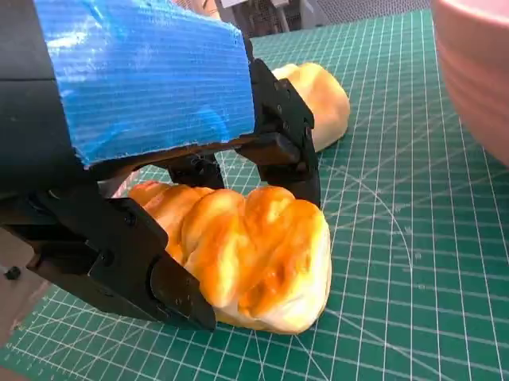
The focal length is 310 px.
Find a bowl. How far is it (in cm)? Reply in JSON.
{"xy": [471, 27], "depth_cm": 10.4}
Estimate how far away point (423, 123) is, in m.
0.216
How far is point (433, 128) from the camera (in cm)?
20.9
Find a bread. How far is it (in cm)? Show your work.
Position in the image: (316, 86)
Opposite edges: (299, 66), (339, 138)
Size in pixels = √((339 - 299)² + (138 - 66)²) = 82 px
Physical size ≈ 5.9 cm
Distance = focal length · physical size / size in pixels = 310 · 5.9 / 82 = 22.3 cm
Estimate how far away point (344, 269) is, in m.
0.155
